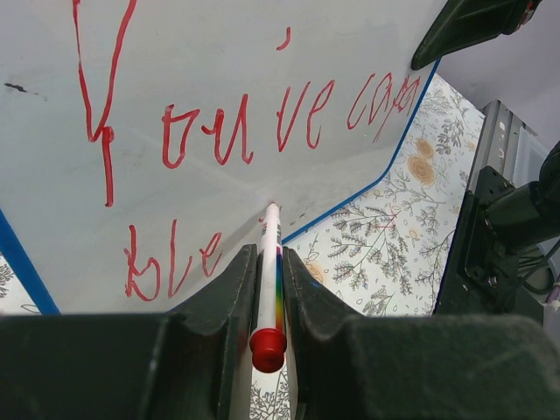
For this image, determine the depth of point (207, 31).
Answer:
about 11.5 cm
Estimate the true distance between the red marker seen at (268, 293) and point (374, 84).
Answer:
about 16.5 cm
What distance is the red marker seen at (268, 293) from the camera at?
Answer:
about 11.0 cm
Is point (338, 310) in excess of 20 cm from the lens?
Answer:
nope
